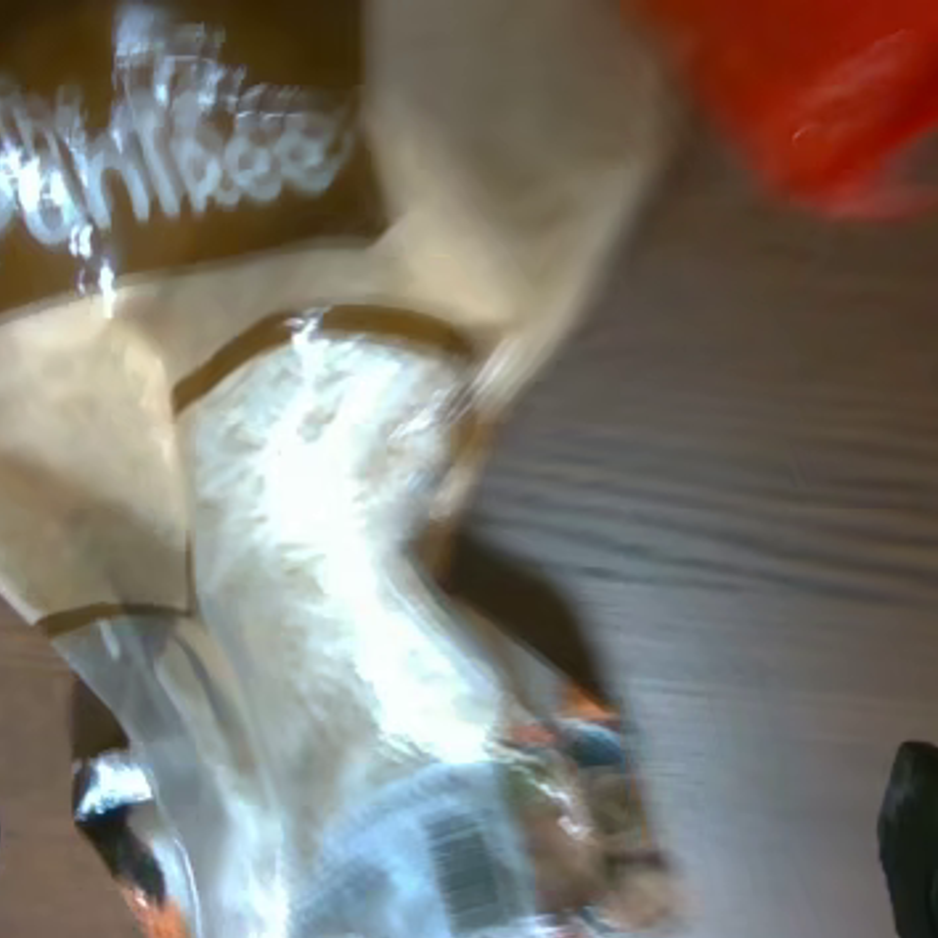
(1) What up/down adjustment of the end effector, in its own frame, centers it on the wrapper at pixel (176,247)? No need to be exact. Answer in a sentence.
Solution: The TCP, moving up or down in the tool frame to center on the wrapper at pixel (176,247), needs to go 5 cm up.
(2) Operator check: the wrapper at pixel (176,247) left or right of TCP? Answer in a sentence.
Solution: For alignment with the wrapper at pixel (176,247), the direction of travel is left.
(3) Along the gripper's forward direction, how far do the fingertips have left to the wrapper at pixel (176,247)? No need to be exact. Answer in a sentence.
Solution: The forward offset of the wrapper at pixel (176,247) from the gripper's fingertips along the gripper's pointing direction is 5 cm.
